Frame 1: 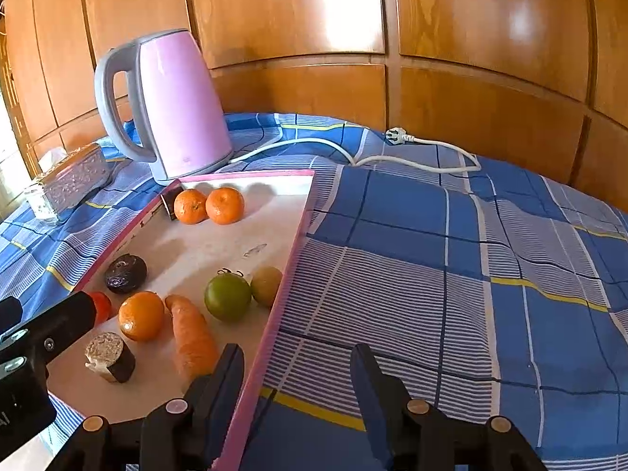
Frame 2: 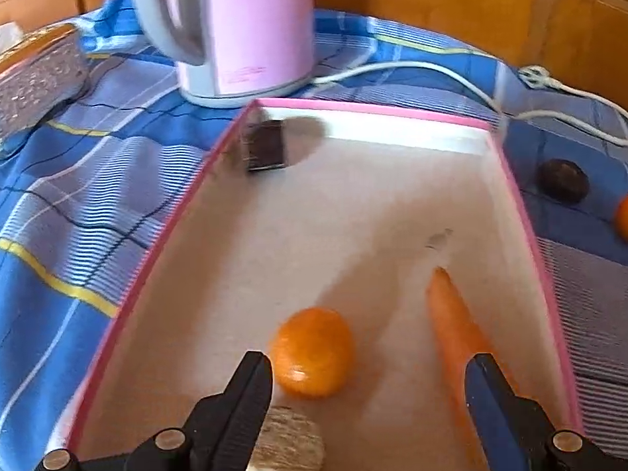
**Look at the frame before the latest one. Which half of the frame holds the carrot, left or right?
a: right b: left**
b

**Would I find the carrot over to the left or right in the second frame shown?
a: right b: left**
a

